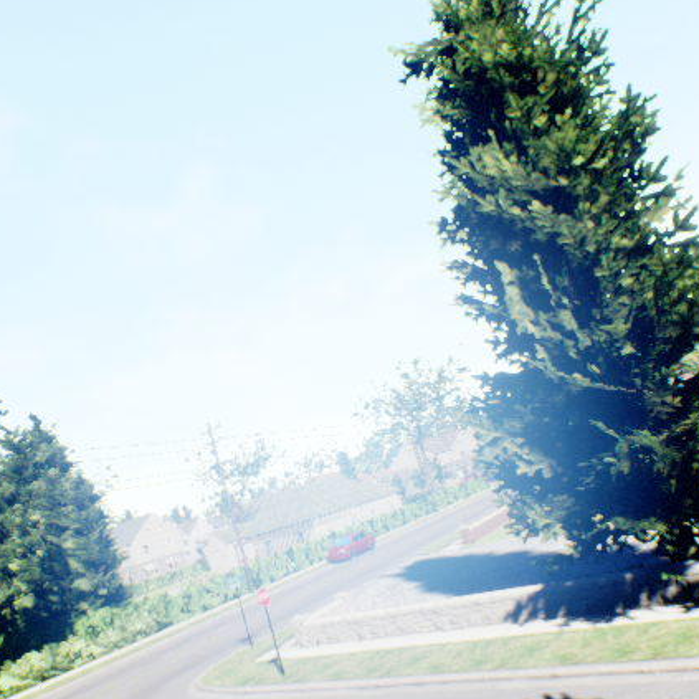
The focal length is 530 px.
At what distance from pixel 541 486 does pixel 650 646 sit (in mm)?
5201

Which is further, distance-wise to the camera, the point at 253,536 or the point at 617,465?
the point at 253,536

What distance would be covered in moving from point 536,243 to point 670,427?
542 centimetres

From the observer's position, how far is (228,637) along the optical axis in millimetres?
20820

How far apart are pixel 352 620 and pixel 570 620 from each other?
6.01 metres

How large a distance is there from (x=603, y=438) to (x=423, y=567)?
47.8 ft

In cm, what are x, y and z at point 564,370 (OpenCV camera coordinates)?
(468, 57, 1226)

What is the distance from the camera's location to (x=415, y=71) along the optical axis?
15.7m

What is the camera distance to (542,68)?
526 inches

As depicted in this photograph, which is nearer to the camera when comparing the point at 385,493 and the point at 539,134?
the point at 539,134

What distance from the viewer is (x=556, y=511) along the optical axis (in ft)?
36.4

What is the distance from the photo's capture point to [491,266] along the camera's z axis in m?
14.5

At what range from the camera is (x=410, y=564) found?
26416 mm

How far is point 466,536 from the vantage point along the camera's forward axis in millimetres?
27782

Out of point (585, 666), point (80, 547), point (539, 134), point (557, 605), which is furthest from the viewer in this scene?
point (80, 547)

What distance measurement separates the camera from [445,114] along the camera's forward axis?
14.3m

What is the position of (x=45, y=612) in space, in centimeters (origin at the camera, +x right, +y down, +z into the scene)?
(-2349, 2031, 3657)

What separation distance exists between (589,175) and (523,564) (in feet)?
43.9

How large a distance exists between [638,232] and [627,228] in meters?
0.52

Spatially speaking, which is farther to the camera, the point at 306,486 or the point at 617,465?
the point at 306,486

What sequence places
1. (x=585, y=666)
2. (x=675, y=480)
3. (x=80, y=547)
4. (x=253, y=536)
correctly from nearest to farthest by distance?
(x=585, y=666) < (x=675, y=480) < (x=80, y=547) < (x=253, y=536)

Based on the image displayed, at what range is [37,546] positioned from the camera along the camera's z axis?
42.1m

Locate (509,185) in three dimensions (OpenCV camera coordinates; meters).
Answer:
(3.48, -3.52, 12.72)
